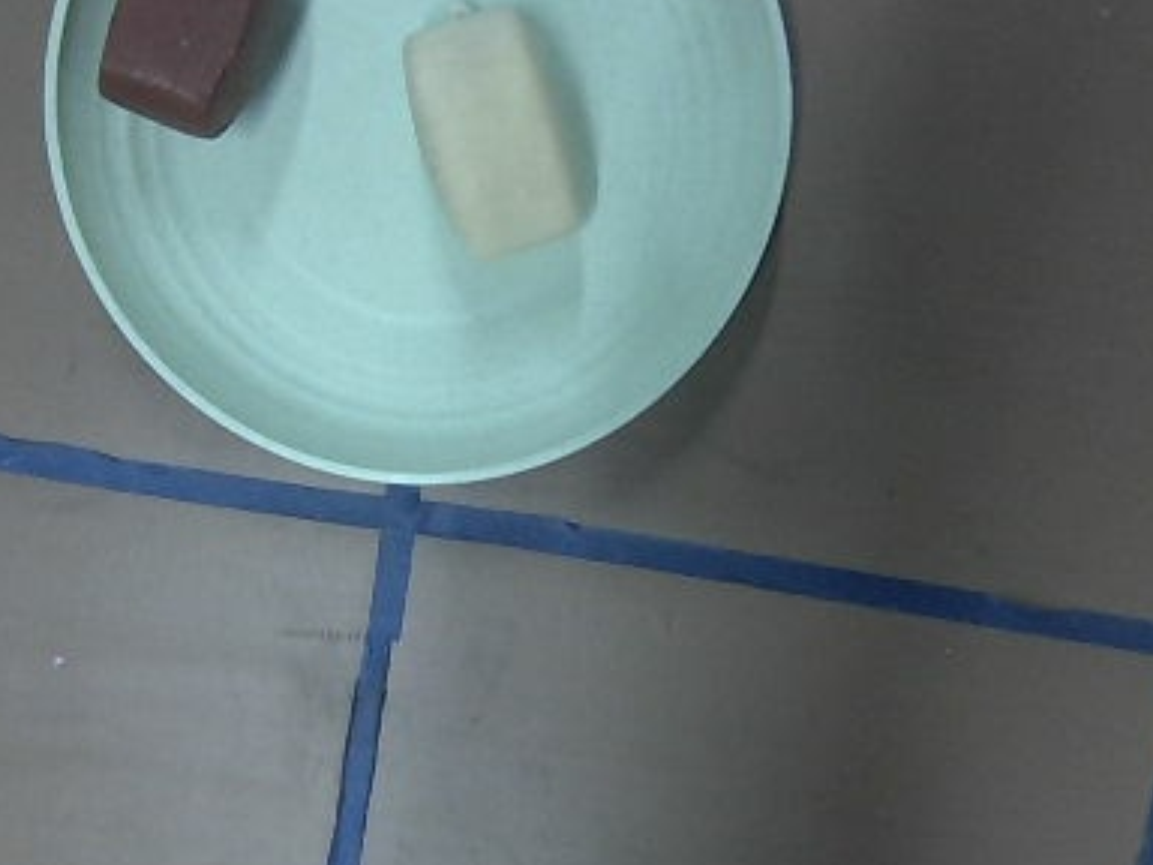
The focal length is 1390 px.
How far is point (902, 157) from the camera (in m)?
0.40
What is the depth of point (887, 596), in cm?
41.0
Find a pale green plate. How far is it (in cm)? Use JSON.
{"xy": [283, 268], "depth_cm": 39.7}
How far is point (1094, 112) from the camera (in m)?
0.39
